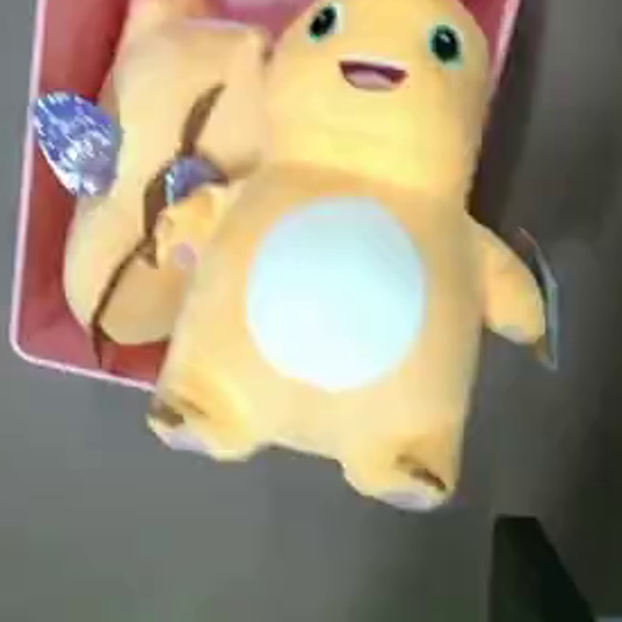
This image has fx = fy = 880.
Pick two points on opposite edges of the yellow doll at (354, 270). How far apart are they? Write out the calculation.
Physical size ≈ 22.0 cm
Edges: (247, 455), (486, 47)
Size in pixels = √((486 - 247)² + (455 - 47)²) = 473 px
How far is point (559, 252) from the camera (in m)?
0.561
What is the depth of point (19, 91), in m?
0.582
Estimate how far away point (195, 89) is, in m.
0.449
